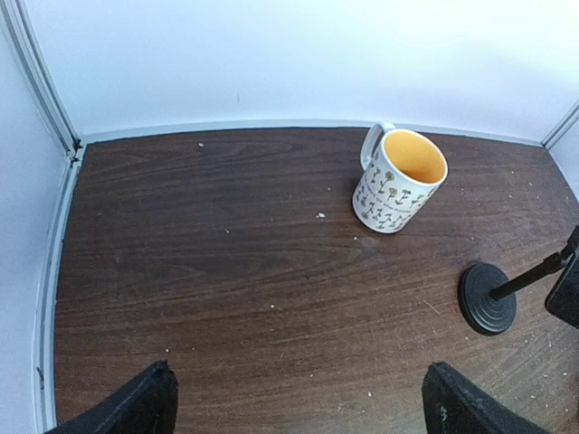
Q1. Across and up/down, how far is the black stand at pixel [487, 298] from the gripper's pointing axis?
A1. right: 26.6 cm / down: 15.9 cm

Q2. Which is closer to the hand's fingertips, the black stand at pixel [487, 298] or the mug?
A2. mug

